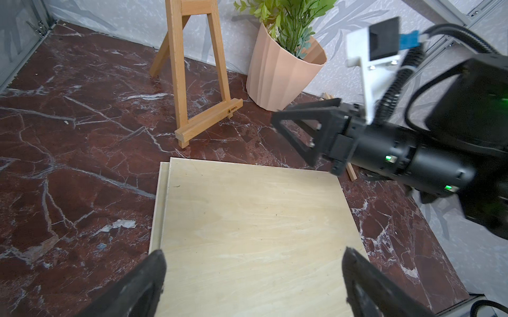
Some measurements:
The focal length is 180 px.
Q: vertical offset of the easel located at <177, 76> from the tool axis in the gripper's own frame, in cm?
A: Move 6.6 cm up.
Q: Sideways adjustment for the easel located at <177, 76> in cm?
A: About 13.2 cm to the left, I think.
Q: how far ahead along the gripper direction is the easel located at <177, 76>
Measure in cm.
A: It's 27.8 cm.
